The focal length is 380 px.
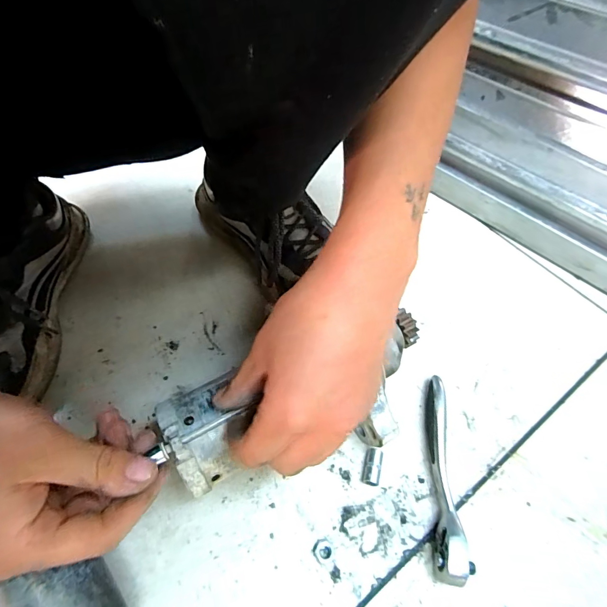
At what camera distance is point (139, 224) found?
45.3 centimetres

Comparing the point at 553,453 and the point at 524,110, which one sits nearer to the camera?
the point at 553,453

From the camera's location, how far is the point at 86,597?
0.667 ft

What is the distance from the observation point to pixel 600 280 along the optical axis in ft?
1.376

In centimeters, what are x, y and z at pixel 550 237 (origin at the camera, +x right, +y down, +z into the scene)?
(28.8, -7.7, 43.9)

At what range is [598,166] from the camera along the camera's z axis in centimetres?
37.7

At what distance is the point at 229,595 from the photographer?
0.801 feet

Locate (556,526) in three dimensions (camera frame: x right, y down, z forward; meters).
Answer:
(0.189, 0.166, 0.281)

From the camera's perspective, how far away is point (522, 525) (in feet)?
0.917

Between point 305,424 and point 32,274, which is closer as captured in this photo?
point 305,424

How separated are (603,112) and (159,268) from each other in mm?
466

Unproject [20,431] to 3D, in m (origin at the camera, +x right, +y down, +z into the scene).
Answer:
(-0.136, 0.061, 0.181)

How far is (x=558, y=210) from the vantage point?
1.387 feet

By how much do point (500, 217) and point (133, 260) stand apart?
1.440ft

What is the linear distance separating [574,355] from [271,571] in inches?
13.45

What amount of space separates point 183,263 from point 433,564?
35.0cm

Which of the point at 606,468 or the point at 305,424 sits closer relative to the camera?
the point at 305,424

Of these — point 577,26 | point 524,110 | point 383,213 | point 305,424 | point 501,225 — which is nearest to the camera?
point 305,424

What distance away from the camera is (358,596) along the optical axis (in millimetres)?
248

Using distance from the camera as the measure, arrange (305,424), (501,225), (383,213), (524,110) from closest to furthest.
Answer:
(305,424)
(383,213)
(524,110)
(501,225)

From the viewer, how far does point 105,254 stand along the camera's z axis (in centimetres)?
41.7

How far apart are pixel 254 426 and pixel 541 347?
0.333 metres

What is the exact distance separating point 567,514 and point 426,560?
119 mm
